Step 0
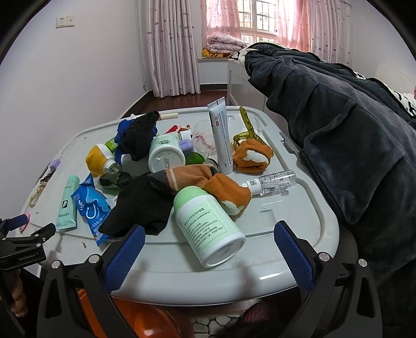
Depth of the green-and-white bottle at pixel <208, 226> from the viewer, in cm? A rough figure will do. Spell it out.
Thirteen centimetres.

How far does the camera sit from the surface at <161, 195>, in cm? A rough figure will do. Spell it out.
Nineteen centimetres.

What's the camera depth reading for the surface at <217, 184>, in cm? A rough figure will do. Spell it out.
Seventeen centimetres.

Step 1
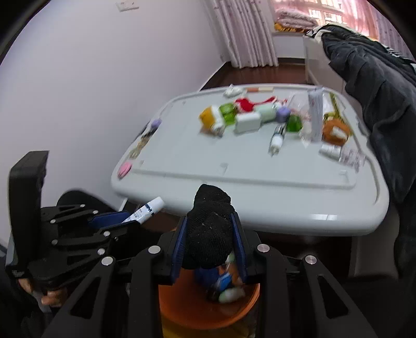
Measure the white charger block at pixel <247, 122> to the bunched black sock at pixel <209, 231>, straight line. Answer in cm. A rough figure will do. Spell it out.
Twenty-seven centimetres.

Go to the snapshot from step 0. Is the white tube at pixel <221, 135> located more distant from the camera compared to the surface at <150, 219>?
Yes.

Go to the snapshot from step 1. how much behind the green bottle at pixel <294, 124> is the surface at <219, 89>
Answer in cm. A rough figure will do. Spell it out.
Twenty-one centimetres.

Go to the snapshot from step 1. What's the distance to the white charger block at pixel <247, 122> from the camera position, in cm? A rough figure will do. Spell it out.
Thirty-one centimetres.

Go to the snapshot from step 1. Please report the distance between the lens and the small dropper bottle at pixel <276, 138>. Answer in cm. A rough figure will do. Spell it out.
Twenty-eight centimetres.

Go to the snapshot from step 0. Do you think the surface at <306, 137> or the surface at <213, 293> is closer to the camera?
The surface at <213, 293>.

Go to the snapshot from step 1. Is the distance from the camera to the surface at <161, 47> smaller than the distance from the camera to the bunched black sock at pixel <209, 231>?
No.

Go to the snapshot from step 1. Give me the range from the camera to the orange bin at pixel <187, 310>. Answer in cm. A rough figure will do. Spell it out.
Twenty-nine centimetres.

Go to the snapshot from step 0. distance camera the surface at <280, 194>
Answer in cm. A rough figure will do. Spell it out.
Twenty-one centimetres.

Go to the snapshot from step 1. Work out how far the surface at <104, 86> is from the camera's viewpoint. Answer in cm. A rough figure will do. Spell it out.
Fifty-two centimetres.

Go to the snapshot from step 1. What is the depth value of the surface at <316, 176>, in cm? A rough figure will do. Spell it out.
Twenty-two centimetres.

